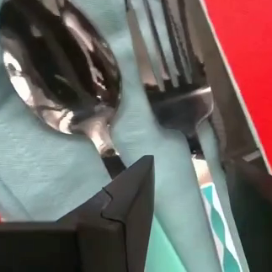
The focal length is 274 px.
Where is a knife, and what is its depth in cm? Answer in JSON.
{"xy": [222, 113], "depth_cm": 13.9}
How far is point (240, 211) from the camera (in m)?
0.089
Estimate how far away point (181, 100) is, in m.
0.130
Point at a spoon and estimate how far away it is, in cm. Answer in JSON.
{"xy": [57, 57], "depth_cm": 10.8}
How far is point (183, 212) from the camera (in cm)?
13.9
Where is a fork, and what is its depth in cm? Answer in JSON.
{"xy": [171, 78], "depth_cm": 12.7}
